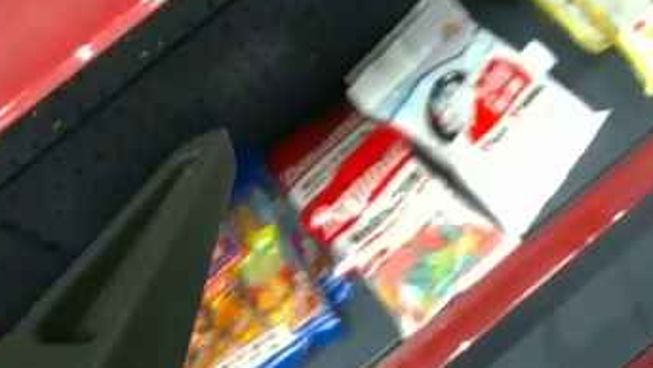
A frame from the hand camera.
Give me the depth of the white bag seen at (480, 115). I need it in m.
0.556 meters.
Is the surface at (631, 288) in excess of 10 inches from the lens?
Yes.
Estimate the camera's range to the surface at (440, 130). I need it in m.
0.564 meters.
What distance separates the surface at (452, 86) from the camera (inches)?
22.7 inches.
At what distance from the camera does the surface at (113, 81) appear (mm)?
607 millimeters.
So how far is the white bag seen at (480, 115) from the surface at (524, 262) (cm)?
13.8 centimeters.
